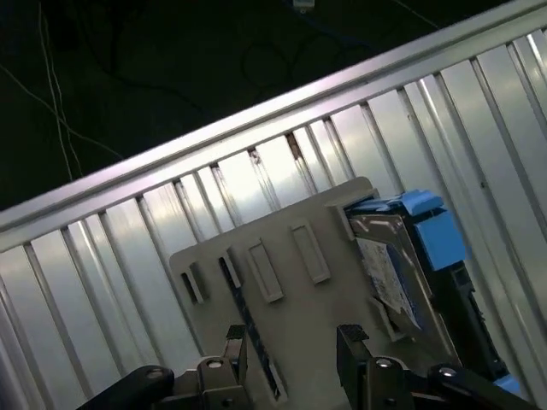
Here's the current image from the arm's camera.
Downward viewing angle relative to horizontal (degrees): 88
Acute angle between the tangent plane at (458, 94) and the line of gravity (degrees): 90
